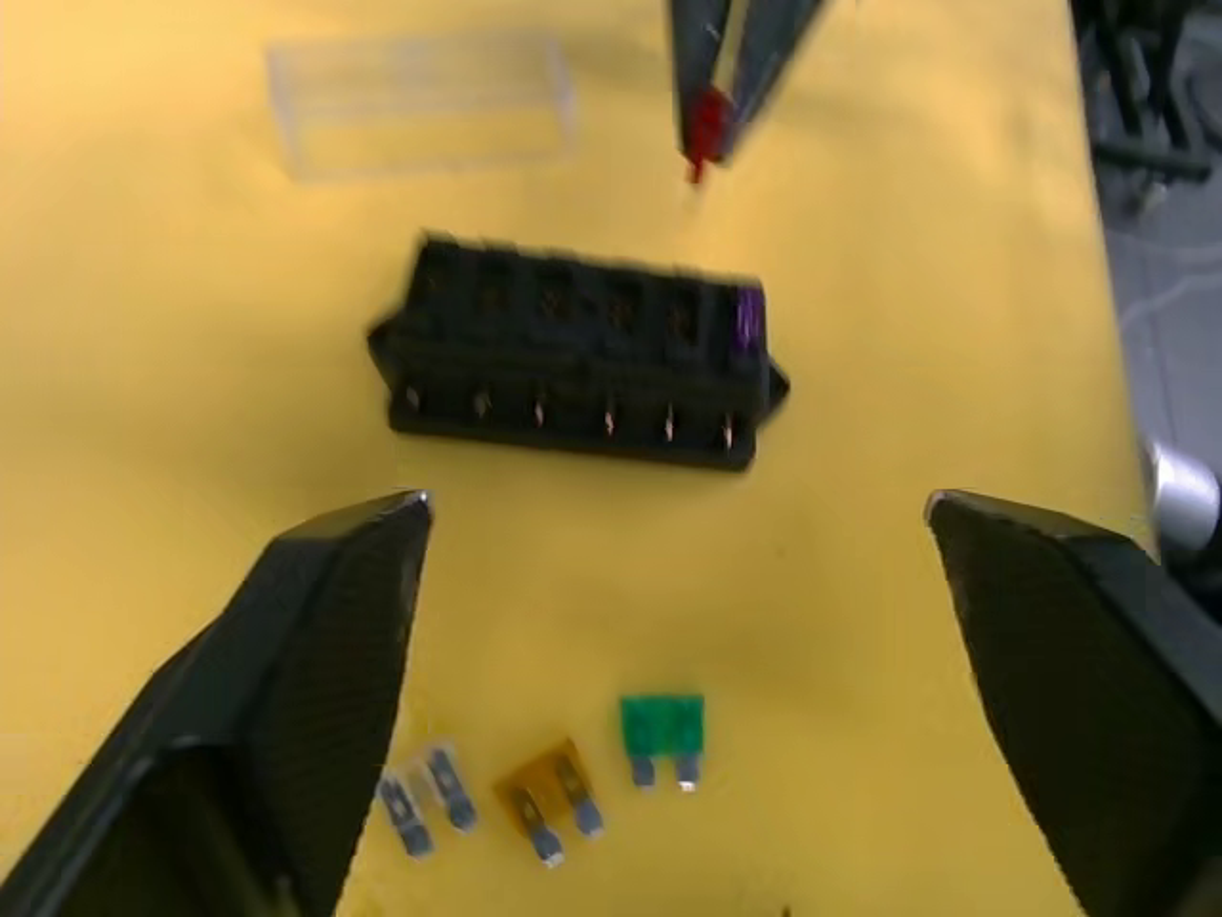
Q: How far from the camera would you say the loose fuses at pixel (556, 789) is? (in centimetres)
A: 15.1 cm.
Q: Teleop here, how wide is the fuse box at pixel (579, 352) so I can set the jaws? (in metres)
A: 0.046 m.
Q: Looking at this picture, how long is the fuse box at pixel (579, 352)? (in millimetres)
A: 107 mm.
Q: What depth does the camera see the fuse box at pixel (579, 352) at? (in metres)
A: 0.172 m.
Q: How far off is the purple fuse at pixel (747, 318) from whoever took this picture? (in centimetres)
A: 18.1 cm.
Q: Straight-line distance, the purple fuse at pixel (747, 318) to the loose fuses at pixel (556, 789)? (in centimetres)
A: 11.3 cm.
